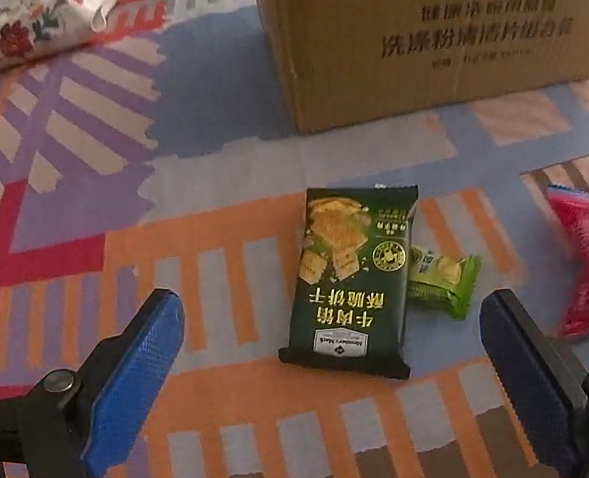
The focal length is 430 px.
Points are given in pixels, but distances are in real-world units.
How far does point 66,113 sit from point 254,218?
205 mm

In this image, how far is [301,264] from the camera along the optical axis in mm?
186

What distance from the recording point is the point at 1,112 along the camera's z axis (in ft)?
1.08

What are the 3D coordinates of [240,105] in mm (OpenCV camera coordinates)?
(-37, -89, 278)

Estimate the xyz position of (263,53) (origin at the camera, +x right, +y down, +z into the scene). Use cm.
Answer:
(-2.6, -14.3, 31.2)

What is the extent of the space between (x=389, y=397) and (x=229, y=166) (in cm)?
15.5

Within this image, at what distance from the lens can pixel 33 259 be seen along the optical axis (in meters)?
0.23

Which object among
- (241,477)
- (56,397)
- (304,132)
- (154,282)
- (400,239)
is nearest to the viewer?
(56,397)

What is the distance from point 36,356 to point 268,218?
0.482ft

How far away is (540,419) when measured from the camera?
7.4cm

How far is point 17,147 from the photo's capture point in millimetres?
292

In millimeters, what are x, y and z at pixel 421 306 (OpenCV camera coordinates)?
(56, 31, 184)

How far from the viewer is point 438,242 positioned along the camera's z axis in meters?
0.20

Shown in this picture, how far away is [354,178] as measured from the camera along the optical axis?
0.753ft

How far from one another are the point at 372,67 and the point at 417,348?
0.14m

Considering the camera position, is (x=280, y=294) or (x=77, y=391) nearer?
(x=77, y=391)

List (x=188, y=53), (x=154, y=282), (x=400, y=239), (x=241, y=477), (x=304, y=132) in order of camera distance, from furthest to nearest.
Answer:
(x=188, y=53)
(x=304, y=132)
(x=154, y=282)
(x=400, y=239)
(x=241, y=477)

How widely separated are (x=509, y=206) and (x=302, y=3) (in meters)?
0.15

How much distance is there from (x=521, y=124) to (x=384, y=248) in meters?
0.14

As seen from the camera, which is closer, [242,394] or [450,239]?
[242,394]

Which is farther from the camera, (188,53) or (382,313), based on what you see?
(188,53)

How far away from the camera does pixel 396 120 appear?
0.821 feet

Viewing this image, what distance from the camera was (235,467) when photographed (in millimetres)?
156
